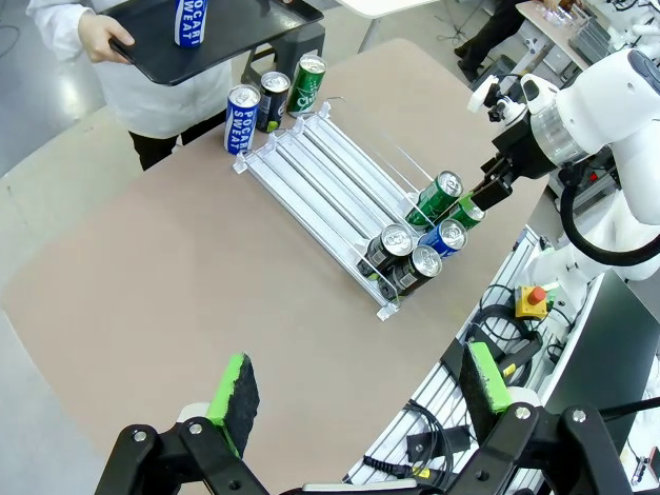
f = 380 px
Tell me if the green can at column 305, row 86 is nearer to the camera than 100 centimetres. Write 1 for yes and 0 for no.
=> 1
What's the distance to the spot at column 205, row 145 from the camera position?
=> roughly 66.3 centimetres
I want to know how far the spot at column 126, row 134 is from the camera.
=> roughly 158.5 centimetres
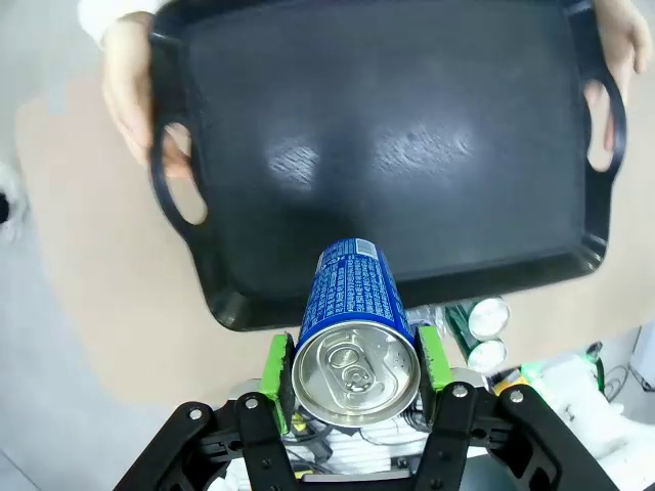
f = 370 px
Tell me if the tray at column 410, row 132 is nearer to the camera than 40 centimetres. Write 1 for yes and 0 for no.
=> 1
What's the distance to the can at column 353, row 316 from the camera position?
=> roughly 13.2 centimetres
I want to know how far the spot at column 427, row 198 is from the camera.
=> roughly 30.9 centimetres
